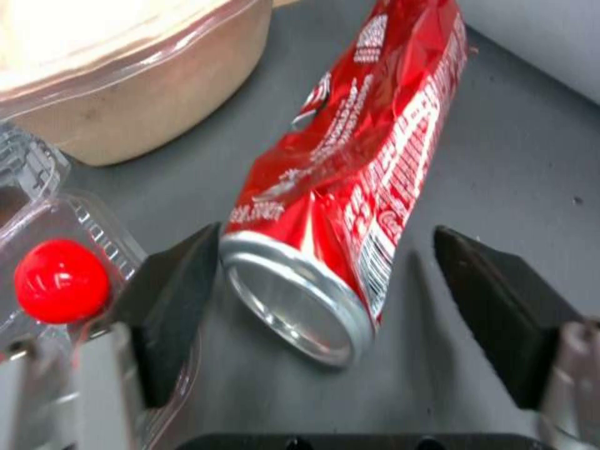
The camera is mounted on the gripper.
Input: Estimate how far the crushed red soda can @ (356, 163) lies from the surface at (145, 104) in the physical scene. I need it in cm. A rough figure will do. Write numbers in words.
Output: eleven centimetres
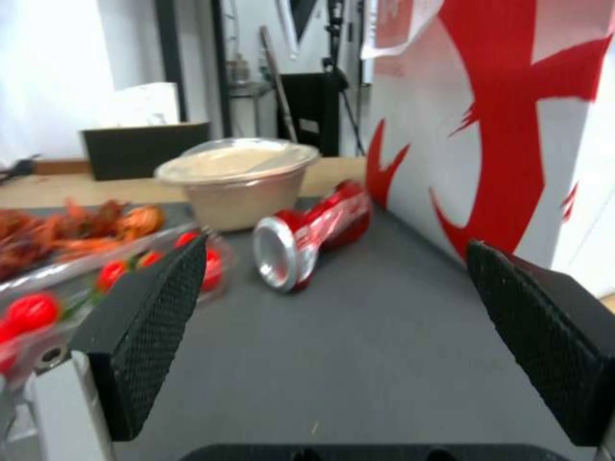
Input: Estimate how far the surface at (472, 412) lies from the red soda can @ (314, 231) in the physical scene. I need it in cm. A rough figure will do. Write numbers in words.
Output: seventeen centimetres
